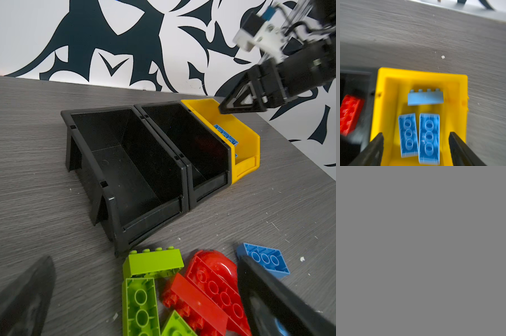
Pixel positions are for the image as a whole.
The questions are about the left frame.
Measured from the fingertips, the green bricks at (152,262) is 0.13 m away.
